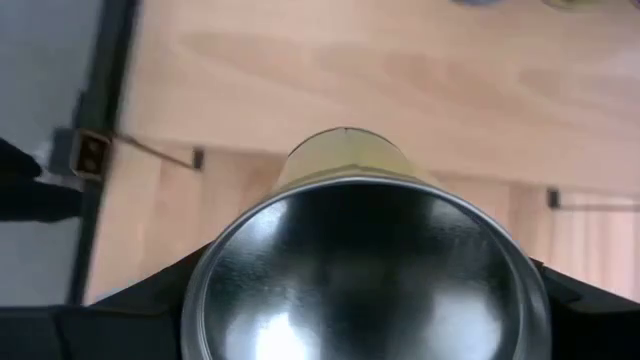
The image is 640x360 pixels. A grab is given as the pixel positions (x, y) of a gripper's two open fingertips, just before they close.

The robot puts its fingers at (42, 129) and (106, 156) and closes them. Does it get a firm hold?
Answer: Yes

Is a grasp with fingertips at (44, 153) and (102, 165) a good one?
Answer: No

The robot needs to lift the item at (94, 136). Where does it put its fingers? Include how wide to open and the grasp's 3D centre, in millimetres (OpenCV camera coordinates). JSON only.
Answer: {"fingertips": [[45, 124], [113, 173]], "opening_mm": 90, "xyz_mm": [-240, -34, 323]}

